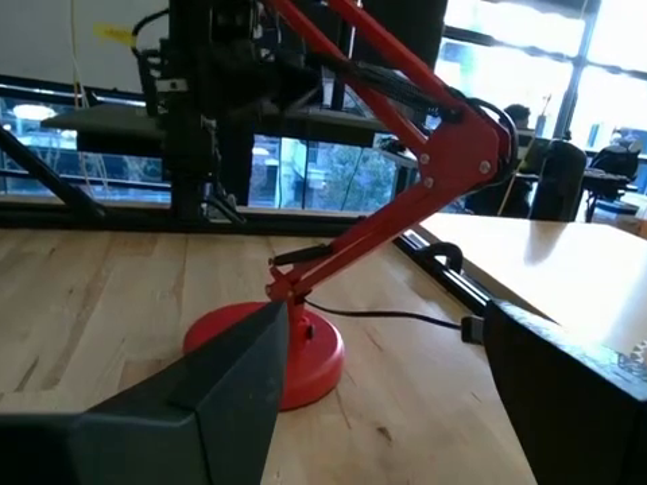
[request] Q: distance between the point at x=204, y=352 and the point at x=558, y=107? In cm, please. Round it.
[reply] 462
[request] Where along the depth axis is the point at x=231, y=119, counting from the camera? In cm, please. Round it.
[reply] 38
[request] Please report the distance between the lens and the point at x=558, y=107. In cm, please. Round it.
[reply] 393
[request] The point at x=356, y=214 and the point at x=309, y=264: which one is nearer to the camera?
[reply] point at x=309, y=264
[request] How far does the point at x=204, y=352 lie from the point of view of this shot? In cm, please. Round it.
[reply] 8
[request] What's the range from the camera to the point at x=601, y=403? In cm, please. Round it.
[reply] 6
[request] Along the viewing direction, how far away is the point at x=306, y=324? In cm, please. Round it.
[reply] 40
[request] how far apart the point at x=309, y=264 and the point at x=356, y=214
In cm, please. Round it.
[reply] 59
